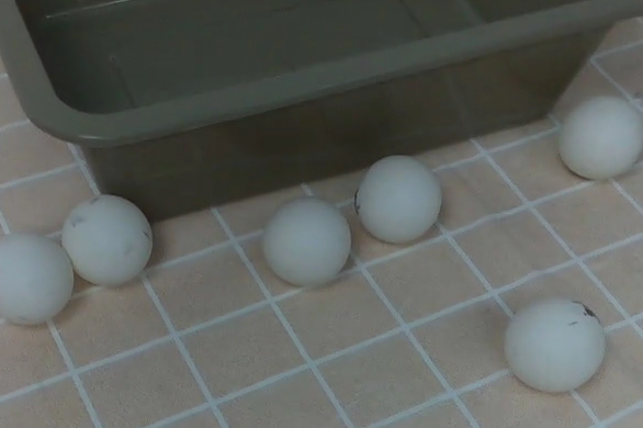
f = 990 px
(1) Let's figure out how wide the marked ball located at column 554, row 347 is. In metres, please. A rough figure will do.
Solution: Close to 0.04 m.
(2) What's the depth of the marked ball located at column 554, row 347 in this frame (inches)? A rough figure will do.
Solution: Close to 16 in.
